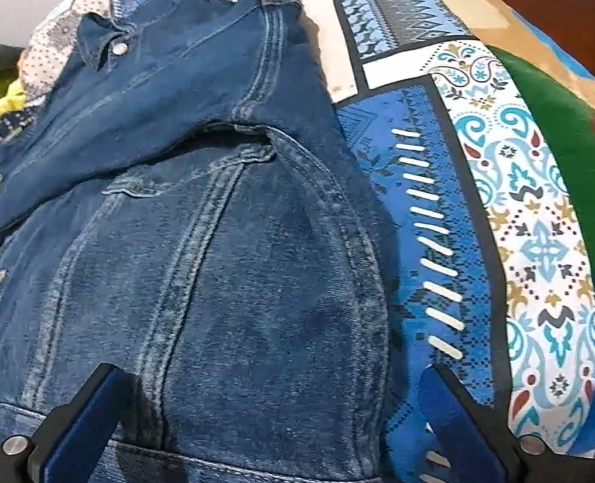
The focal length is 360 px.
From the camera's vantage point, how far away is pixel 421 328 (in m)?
0.11

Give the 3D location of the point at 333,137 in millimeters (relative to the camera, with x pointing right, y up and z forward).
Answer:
(18, 51, 172)

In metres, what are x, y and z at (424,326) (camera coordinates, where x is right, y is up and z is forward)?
(0.043, -0.028, 0.114)

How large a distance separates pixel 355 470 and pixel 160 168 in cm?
17.7

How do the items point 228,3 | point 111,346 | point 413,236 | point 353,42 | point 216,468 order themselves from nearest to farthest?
point 216,468 → point 111,346 → point 413,236 → point 353,42 → point 228,3

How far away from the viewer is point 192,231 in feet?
0.45

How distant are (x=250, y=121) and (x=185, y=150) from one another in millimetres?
47

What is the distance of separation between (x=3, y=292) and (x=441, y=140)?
24.0 centimetres

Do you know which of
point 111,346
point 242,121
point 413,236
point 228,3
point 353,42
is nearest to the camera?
point 111,346

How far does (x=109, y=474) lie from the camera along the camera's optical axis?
3.44 inches

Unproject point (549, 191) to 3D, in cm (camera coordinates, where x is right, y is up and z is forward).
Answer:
(10.8, 2.3, 12.7)

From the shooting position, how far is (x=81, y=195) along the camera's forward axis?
20.4 centimetres

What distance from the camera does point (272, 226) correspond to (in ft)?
0.44

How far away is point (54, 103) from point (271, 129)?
39.8cm

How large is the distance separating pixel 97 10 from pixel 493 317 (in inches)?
32.57

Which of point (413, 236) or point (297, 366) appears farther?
point (413, 236)

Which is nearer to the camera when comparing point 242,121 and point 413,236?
point 413,236

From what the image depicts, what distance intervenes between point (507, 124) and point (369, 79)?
0.282ft

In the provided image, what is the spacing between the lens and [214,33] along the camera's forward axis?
0.800ft

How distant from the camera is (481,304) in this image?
113 millimetres

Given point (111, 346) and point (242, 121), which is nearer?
point (111, 346)

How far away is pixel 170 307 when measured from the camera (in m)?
0.12

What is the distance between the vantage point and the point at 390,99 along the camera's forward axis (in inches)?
7.28
